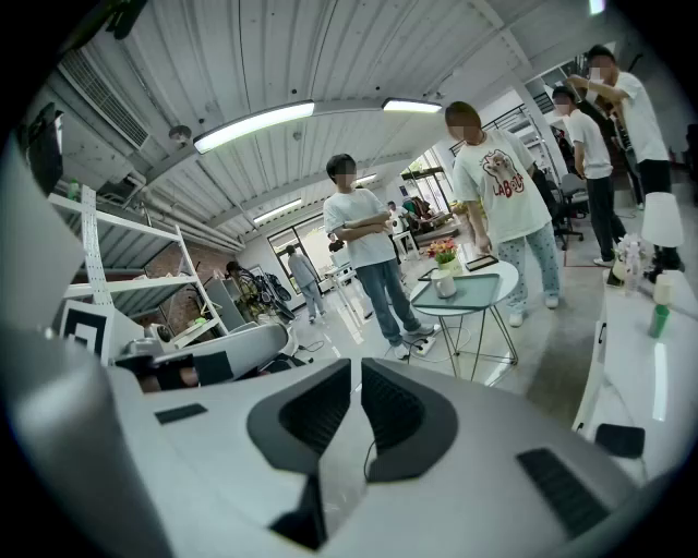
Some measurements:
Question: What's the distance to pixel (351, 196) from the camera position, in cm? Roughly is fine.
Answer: approx. 111cm

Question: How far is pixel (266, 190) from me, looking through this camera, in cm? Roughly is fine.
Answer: approx. 293cm

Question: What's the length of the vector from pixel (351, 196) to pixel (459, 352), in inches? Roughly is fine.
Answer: approx. 54in

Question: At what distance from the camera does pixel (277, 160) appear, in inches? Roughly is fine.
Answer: approx. 88in

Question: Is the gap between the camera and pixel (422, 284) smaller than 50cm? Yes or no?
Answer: no

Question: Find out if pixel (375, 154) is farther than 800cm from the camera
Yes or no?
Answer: no

